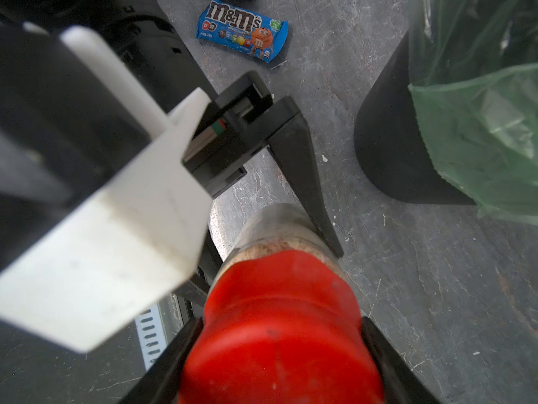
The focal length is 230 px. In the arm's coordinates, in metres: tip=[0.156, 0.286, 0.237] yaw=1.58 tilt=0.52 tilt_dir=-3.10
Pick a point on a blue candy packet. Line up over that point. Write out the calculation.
Blue candy packet: at (241, 33)
Where the gripper would land: (278, 330)
Offset right in the image ≈ -0.059 m
Offset up in the image ≈ 0.286 m
Image right, in the arm's axes = (cos(yaw), sin(yaw)) = (cos(1.58), sin(1.58)) = (-0.009, 1.000)
Image up, in the arm's axes = (-sin(yaw), cos(yaw)) = (-1.000, -0.009)
Move = offset right * image right + offset up * image up = -0.059 * (-0.009, 1.000) + 0.286 * (-1.000, -0.009) = (-0.285, -0.062) m
New position = tip + move = (0.156, 0.286) + (-0.285, -0.062) = (-0.129, 0.224) m
Distance to move = sqrt((-0.285)^2 + (-0.062)^2) = 0.292 m
Lined up already (within 0.02 m)? 0.292 >= 0.02, so no
